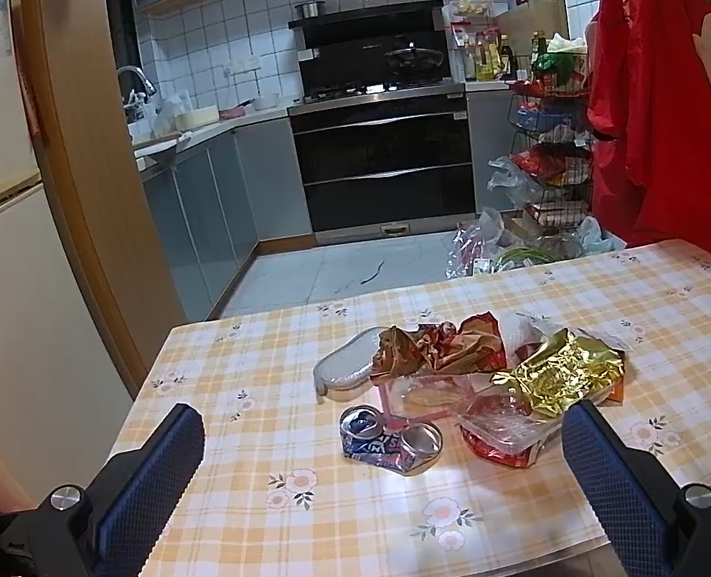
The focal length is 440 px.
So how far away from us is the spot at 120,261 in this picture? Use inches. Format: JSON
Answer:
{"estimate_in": 42.4}
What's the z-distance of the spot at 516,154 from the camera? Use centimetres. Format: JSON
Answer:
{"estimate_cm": 175.9}
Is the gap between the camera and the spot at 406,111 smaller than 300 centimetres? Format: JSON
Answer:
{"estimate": true}
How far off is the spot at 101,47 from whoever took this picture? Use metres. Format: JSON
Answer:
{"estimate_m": 0.948}
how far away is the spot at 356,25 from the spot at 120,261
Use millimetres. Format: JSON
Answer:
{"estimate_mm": 1996}
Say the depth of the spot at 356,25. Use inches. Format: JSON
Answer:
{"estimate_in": 89.4}
